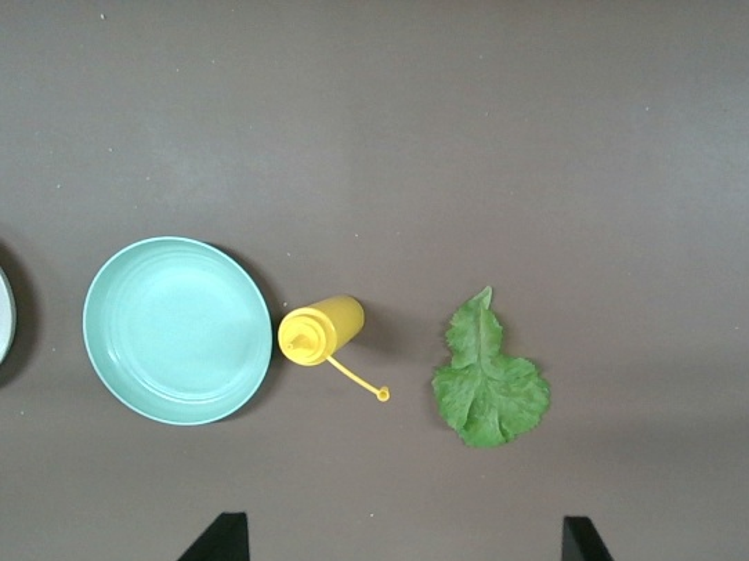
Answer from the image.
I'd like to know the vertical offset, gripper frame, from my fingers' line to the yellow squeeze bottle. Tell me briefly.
Roughly 3.4 centimeters up.
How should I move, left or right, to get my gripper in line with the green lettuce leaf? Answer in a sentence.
That's right.
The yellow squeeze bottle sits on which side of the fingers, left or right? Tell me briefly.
Left, I think.
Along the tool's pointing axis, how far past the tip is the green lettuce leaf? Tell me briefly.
Around 39.8 centimeters to go.
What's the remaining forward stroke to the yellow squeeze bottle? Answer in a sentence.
The yellow squeeze bottle is 26.4 centimeters ahead.
